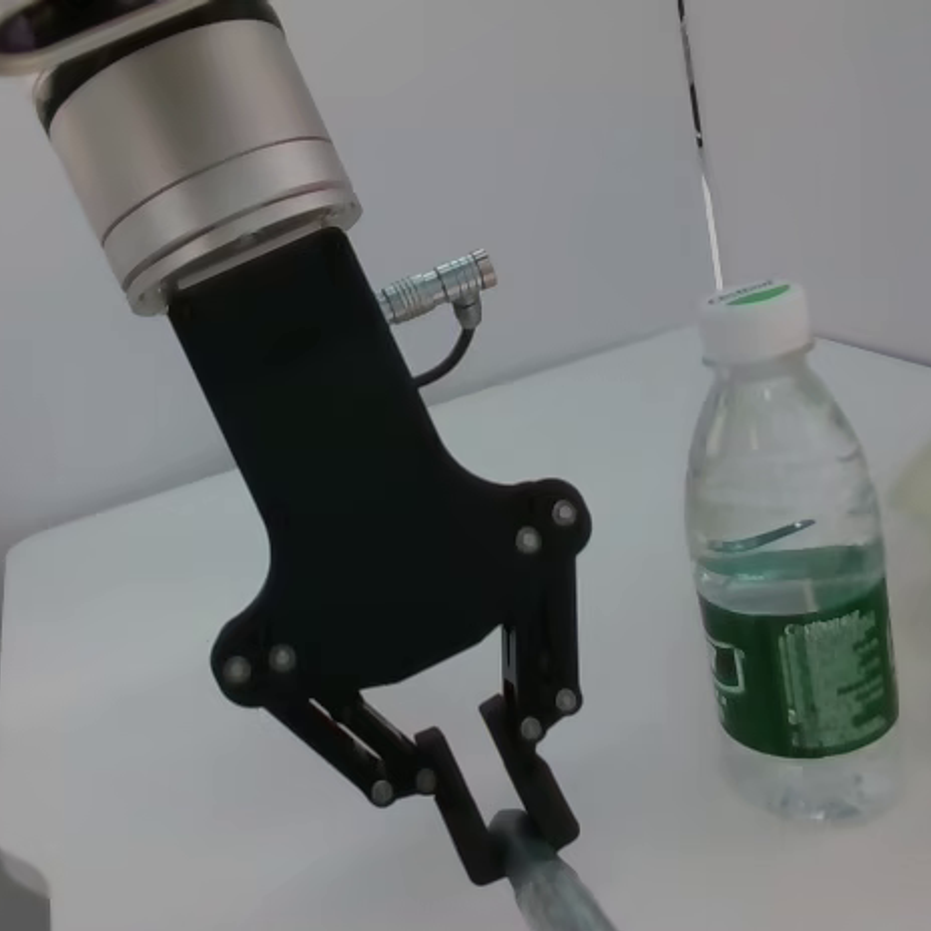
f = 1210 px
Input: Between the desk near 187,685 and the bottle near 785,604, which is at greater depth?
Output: desk
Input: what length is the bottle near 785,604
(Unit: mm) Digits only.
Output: 180
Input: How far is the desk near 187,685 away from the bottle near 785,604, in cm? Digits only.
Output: 32.9
